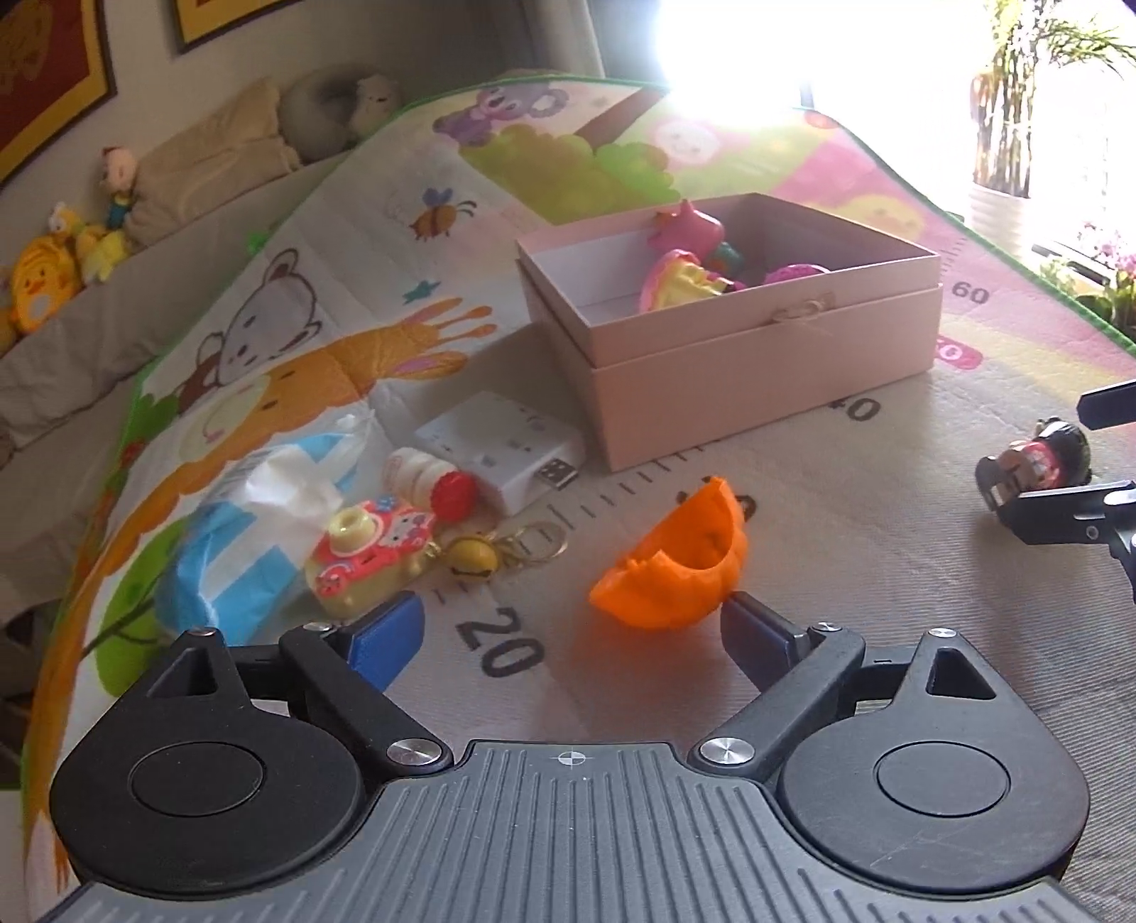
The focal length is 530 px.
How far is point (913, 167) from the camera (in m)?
1.713
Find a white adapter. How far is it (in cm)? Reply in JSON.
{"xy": [503, 454], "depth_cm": 23.0}
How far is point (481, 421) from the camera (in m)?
0.253
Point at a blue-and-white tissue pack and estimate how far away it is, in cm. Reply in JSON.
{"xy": [241, 526], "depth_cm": 17.2}
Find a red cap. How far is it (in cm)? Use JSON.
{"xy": [454, 498], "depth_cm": 21.6}
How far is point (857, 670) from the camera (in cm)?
7.9
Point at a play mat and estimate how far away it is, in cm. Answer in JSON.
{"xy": [816, 497], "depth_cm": 19.8}
